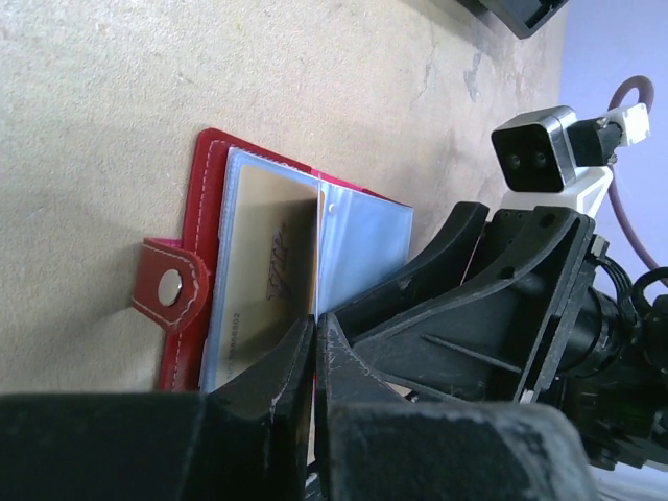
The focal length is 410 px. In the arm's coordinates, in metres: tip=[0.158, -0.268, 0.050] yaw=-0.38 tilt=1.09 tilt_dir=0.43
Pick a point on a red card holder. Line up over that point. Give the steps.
Red card holder: at (191, 256)
Spot straight below the gripper: (259, 308)
Offset right in the image: about -0.050 m
Offset up in the image: about 0.031 m
Image right, in the arm's axes = (cos(yaw), sin(yaw)) = (cos(-0.38), sin(-0.38)) = (0.929, -0.371)
Image up, in the arm's axes = (-sin(yaw), cos(yaw)) = (0.371, 0.929)
Move = offset right * image right + offset up * image up = -0.050 * (0.929, -0.371) + 0.031 * (0.371, 0.929) = (-0.035, 0.047) m
Target = tip + move = (0.158, -0.268) + (-0.035, 0.047) = (0.123, -0.221) m
Length of the move = sqrt((-0.035)^2 + 0.047^2) = 0.059 m
Lined up to begin with (within 0.02 m)? 0.059 >= 0.02, so no
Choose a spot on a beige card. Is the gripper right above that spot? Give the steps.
Beige card: at (269, 291)
Spot straight below the gripper: (259, 308)
Offset right in the image: about 0.006 m
Offset up in the image: about 0.007 m
Image right, in the arm's axes = (cos(yaw), sin(yaw)) = (cos(-0.38), sin(-0.38)) = (0.929, -0.371)
Image up, in the arm's axes = (-sin(yaw), cos(yaw)) = (0.371, 0.929)
Move = offset right * image right + offset up * image up = 0.006 * (0.929, -0.371) + 0.007 * (0.371, 0.929) = (0.008, 0.004) m
Target = tip + move = (0.158, -0.268) + (0.008, 0.004) = (0.166, -0.264) m
Length of the move = sqrt(0.008^2 + 0.004^2) = 0.009 m
Lined up (within 0.02 m)? 0.009 < 0.02, so yes
